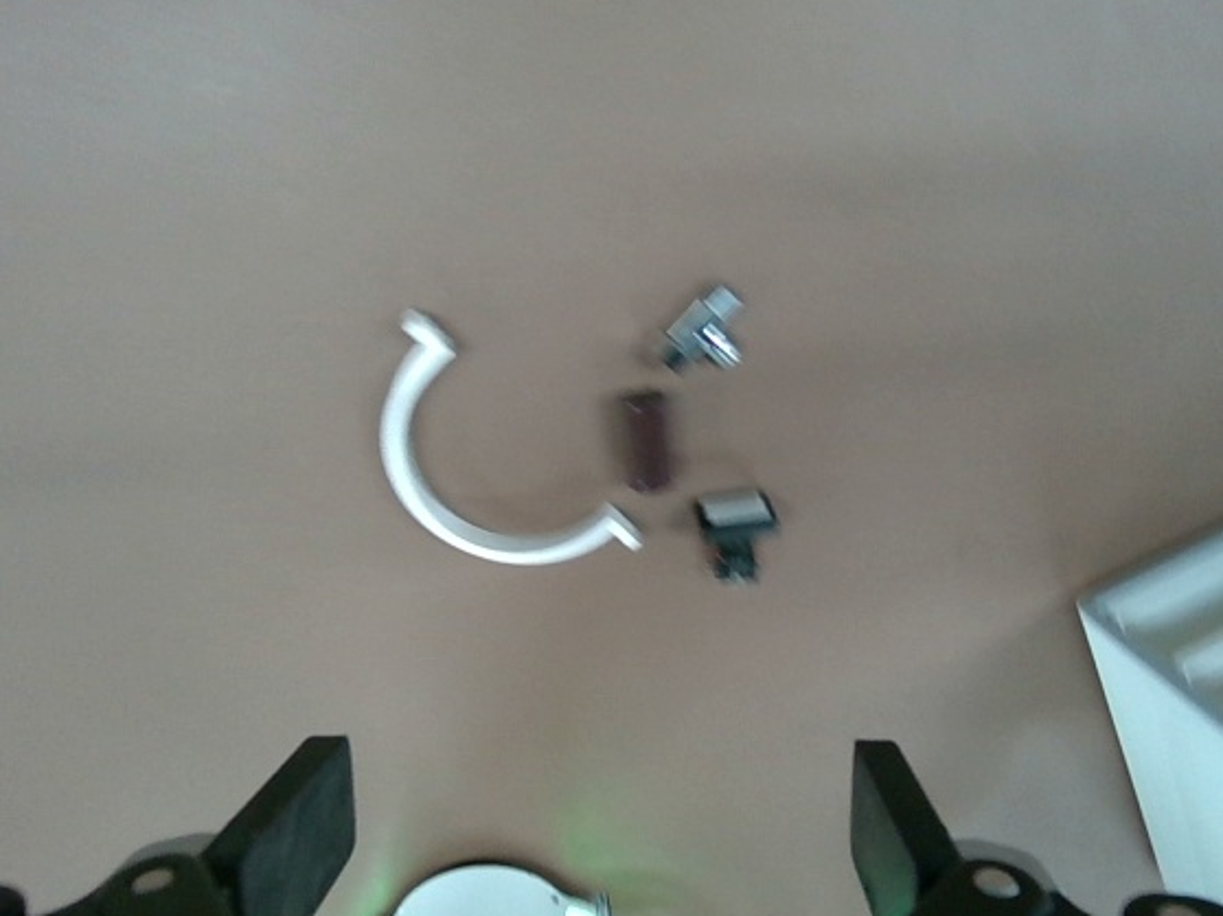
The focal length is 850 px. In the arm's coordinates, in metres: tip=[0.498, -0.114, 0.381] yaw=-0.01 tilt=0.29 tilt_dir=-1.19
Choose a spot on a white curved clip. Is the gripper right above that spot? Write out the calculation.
White curved clip: at (432, 353)
Spot straight below the gripper: (564, 352)
Error right in the picture: about -0.077 m
Error up in the picture: about 0.005 m
Picture right, in the arm's axes = (cos(yaw), sin(yaw)) = (cos(-0.01), sin(-0.01)) = (1.000, -0.010)
Picture up, in the arm's axes = (-sin(yaw), cos(yaw)) = (0.010, 1.000)
Move = error right * picture right + error up * picture up = -0.077 * (1.000, -0.010) + 0.005 * (0.010, 1.000) = (-0.077, 0.006) m
Goal = tip + move = (0.498, -0.114) + (-0.077, 0.006) = (0.421, -0.108) m
Length of the move = sqrt((-0.077)^2 + 0.006^2) = 0.077 m
Lined up (within 0.02 m)? 0.077 >= 0.02, so no
